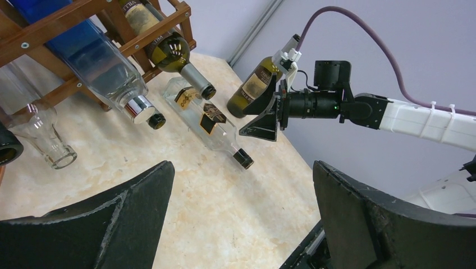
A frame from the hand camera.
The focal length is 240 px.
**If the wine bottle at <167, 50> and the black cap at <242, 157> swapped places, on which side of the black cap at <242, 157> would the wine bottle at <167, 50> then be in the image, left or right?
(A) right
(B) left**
(A)

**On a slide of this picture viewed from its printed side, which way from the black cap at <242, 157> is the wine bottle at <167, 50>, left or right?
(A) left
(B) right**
(A)

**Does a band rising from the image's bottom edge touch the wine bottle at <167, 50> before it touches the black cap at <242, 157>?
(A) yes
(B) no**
(B)

